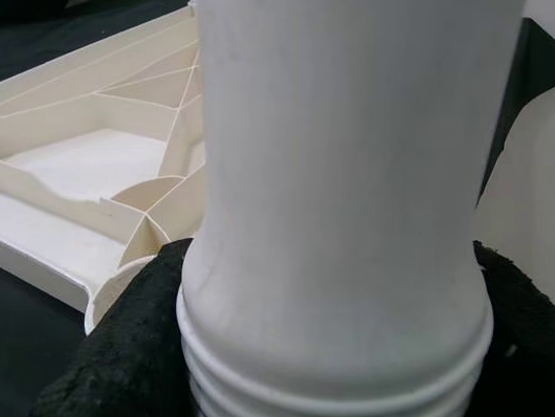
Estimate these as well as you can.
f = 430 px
Measured from the camera, the closer of the spot at (2, 381) and the spot at (468, 251) is the spot at (468, 251).
